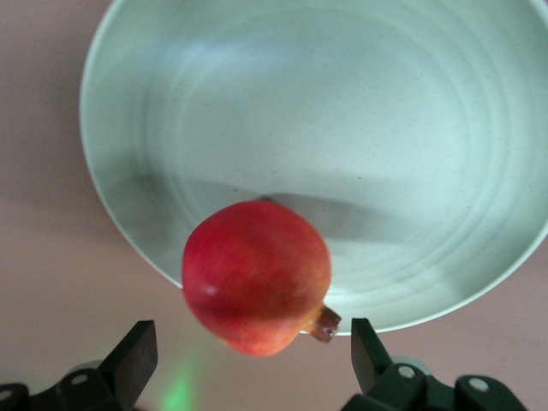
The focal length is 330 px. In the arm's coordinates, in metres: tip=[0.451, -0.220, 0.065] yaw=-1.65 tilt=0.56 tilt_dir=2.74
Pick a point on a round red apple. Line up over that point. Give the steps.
Round red apple: pixel (257, 276)
Spot straight below the gripper: (256, 320)
Error right in the picture ~ -0.002 m
Error up in the picture ~ 0.020 m
Picture right, in the arm's axes = (cos(yaw), sin(yaw)) = (cos(-1.65), sin(-1.65)) = (-0.079, -0.997)
Picture up, in the arm's axes = (-sin(yaw), cos(yaw)) = (0.997, -0.079)
Move = error right * picture right + error up * picture up = -0.002 * (-0.079, -0.997) + 0.020 * (0.997, -0.079) = (0.020, 0.000) m
Target = tip + move = (0.451, -0.220) + (0.020, 0.000) = (0.471, -0.220) m
Length of the move = sqrt(0.020**2 + 0.000**2) = 0.02000 m
Lined up before moving (within 0.02 m)? 0.02000 >= 0.02, so no
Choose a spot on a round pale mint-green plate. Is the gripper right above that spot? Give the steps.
Round pale mint-green plate: pixel (429, 170)
Spot straight below the gripper: (256, 320)
Error right in the picture ~ 0.076 m
Error up in the picture ~ 0.062 m
Picture right, in the arm's axes = (cos(yaw), sin(yaw)) = (cos(-1.65), sin(-1.65)) = (-0.079, -0.997)
Picture up, in the arm's axes = (-sin(yaw), cos(yaw)) = (0.997, -0.079)
Move = error right * picture right + error up * picture up = 0.076 * (-0.079, -0.997) + 0.062 * (0.997, -0.079) = (0.056, -0.081) m
Target = tip + move = (0.451, -0.220) + (0.056, -0.081) = (0.507, -0.301) m
Length of the move = sqrt(0.056**2 + (-0.081)**2) = 0.098 m
Lined up (within 0.02 m)? 0.098 >= 0.02, so no
